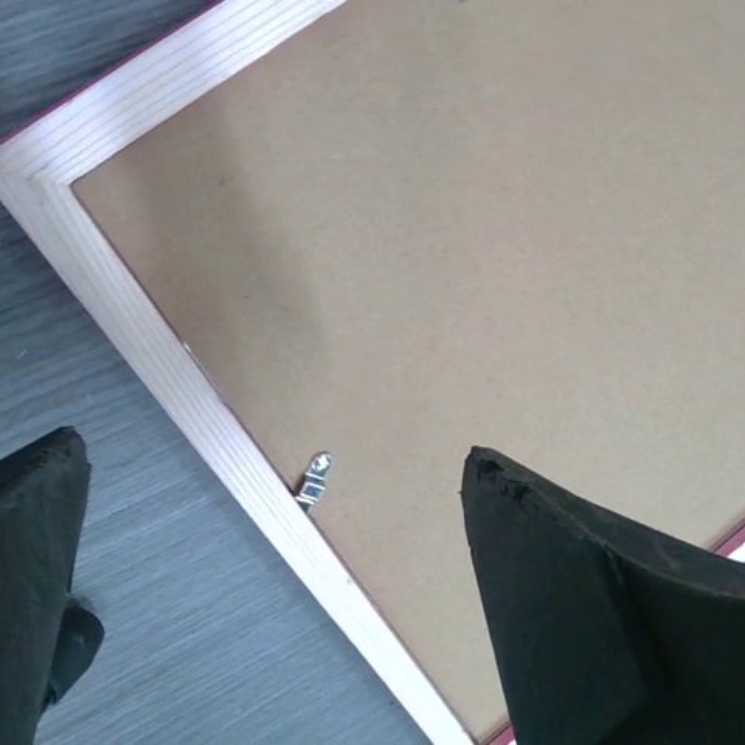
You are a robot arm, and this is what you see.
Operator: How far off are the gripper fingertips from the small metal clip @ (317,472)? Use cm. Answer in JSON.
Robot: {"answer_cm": 7.7}
